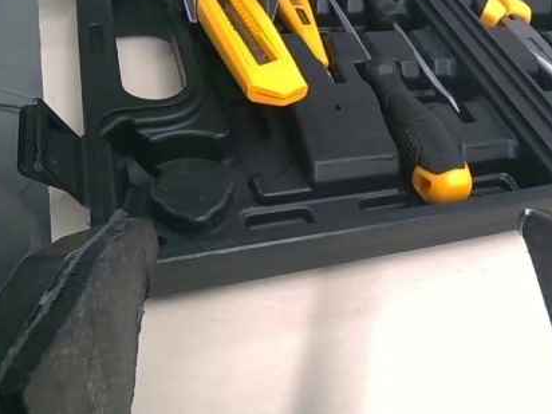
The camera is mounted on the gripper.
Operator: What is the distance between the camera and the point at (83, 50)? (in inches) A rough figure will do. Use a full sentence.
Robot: The picture puts the point at (83, 50) at a depth of 9 inches.
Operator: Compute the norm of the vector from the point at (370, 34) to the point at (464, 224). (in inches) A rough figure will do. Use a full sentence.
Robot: The 3D distance between the point at (370, 34) and the point at (464, 224) comes to 5 inches.
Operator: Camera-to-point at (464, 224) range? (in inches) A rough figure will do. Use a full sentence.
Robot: The distance between the lens and the point at (464, 224) is 8 inches.
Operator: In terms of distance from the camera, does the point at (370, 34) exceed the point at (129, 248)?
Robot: yes
